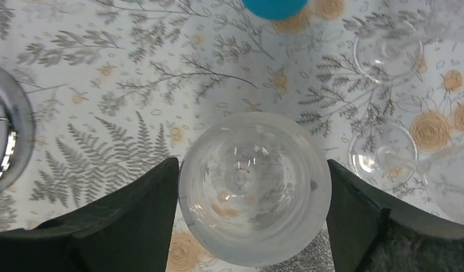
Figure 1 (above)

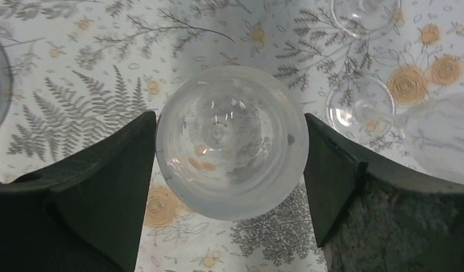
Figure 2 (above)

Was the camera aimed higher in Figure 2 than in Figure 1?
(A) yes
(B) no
(B)
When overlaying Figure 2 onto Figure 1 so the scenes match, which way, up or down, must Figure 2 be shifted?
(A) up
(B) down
(B)
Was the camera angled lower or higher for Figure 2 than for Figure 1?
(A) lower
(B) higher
(A)
